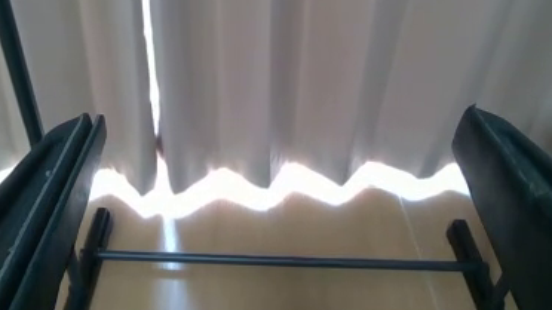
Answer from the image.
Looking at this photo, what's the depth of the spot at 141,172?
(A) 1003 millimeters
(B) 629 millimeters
A
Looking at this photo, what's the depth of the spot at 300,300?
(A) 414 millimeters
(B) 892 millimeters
B
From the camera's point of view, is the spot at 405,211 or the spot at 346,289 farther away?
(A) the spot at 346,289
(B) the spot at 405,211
B
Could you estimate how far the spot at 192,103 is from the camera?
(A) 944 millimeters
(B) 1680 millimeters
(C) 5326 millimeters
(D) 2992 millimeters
A
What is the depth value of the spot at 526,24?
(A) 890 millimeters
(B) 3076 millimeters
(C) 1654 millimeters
A
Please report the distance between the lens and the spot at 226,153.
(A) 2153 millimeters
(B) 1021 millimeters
B
